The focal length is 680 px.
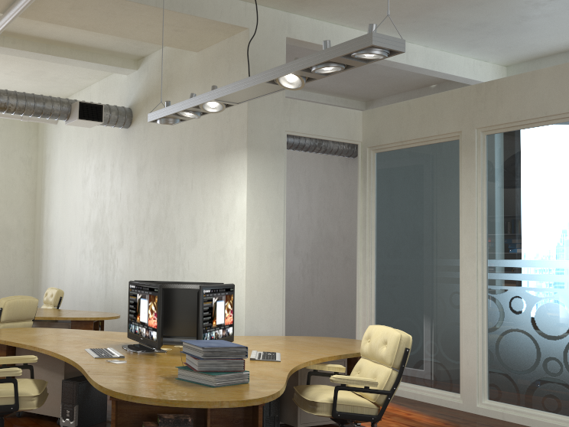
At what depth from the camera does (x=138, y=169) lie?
968 cm

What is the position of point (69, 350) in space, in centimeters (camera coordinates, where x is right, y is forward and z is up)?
(-169, 520, -110)

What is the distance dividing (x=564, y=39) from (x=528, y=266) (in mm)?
3826

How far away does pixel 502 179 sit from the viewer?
7552 millimetres

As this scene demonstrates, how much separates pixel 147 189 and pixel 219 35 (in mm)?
2533

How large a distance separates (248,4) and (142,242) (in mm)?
3580

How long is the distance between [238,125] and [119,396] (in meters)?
4.70

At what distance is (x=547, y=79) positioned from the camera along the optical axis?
23.5 ft

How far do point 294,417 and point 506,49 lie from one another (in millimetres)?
6297

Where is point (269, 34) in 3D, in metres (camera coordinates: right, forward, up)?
(-0.18, 8.02, 2.07)

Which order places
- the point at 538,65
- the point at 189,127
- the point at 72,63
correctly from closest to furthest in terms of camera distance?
the point at 189,127 → the point at 72,63 → the point at 538,65

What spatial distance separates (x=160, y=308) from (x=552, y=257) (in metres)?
3.93

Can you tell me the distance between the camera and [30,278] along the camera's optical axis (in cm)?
1281

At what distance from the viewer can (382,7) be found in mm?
8217

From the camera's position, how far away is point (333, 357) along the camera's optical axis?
226 inches

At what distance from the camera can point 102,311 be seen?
1032cm

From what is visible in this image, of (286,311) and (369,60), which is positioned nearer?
(369,60)

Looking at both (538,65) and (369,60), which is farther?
(538,65)

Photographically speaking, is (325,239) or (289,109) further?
(325,239)

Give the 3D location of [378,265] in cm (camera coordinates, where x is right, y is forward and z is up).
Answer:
(110, 869, -64)

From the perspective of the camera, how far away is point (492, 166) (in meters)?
7.64

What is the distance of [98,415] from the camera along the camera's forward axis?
5.86 m

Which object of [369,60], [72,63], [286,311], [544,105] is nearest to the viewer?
[369,60]
